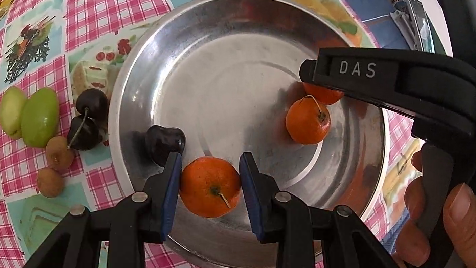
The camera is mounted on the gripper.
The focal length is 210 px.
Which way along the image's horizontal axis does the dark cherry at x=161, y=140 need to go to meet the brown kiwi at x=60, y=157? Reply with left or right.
Left
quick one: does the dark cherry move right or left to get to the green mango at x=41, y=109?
Left
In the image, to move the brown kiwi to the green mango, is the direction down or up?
Up
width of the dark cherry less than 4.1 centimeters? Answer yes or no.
Yes
